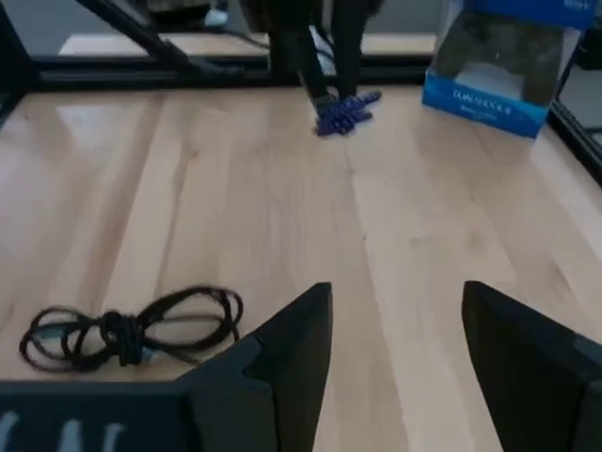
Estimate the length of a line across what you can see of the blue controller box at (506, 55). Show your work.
Actual size ≈ 15.7 cm
Edges: (438, 40), (565, 69)
Apparent size = √((565 - 438)² + (69 - 40)²) = 130 px
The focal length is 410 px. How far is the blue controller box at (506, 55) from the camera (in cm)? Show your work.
Depth = focal length · actual size / apparent size = 410 · 15.7 / 130 = 49.5 cm
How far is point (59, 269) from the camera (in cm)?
35.4
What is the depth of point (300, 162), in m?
0.474
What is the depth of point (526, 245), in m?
0.409
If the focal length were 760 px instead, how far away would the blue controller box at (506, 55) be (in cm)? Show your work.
Depth = focal length · actual size / apparent size = 760 · 15.7 / 130 = 91.8 cm
